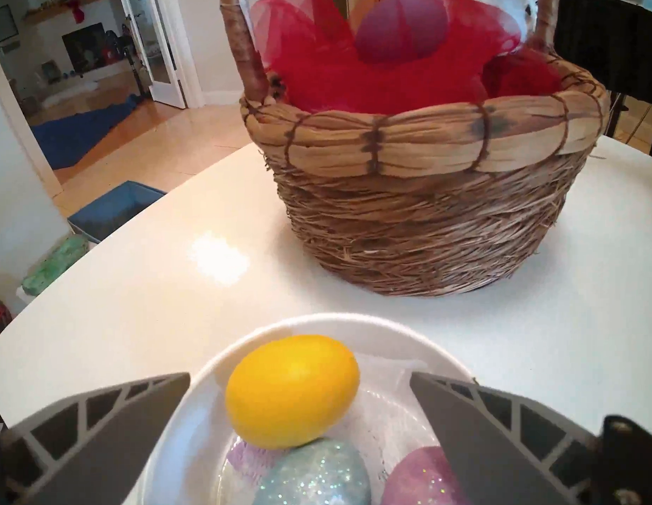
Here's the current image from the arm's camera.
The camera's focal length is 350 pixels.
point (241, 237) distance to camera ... 29.6 cm
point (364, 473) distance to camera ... 11.4 cm
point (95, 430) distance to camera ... 6.2 cm
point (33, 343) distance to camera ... 22.1 cm
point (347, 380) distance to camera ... 12.3 cm
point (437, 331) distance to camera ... 21.1 cm
